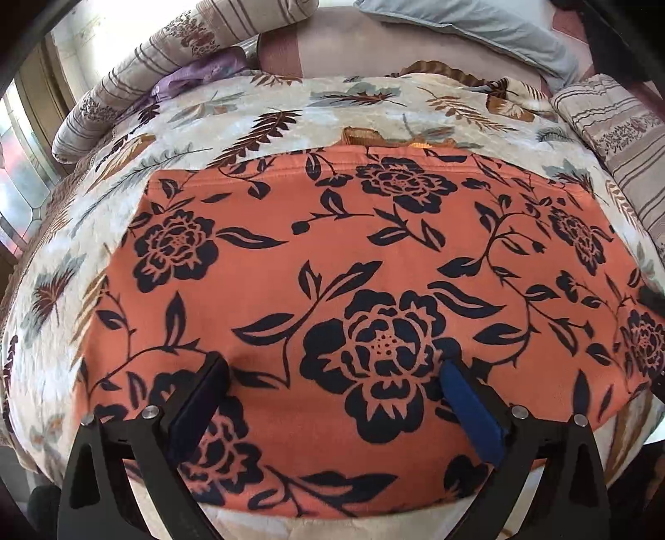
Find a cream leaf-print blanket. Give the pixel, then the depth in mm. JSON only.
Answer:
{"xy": [249, 108], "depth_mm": 319}

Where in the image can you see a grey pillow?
[469, 25]

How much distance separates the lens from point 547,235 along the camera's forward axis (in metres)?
0.143

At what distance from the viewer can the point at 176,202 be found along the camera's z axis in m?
0.180

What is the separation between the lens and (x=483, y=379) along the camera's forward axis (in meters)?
0.095

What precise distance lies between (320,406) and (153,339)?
0.099 m

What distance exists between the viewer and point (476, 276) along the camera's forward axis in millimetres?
129

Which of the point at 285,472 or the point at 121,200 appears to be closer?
the point at 285,472

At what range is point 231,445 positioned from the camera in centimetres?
8.6

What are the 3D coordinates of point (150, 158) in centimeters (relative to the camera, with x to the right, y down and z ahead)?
(-26.8, -18.9, 27.2)

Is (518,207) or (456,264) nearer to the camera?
(456,264)

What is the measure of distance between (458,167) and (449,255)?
0.359 ft

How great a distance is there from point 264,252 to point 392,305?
7.8 centimetres

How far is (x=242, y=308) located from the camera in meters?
0.125

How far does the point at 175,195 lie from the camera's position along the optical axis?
7.26 inches

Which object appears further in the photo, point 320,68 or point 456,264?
point 320,68

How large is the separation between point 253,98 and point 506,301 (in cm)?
47.7

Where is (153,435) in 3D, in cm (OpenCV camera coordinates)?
(-5.2, 4.4, 5.1)

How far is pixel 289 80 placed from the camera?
39.5 cm
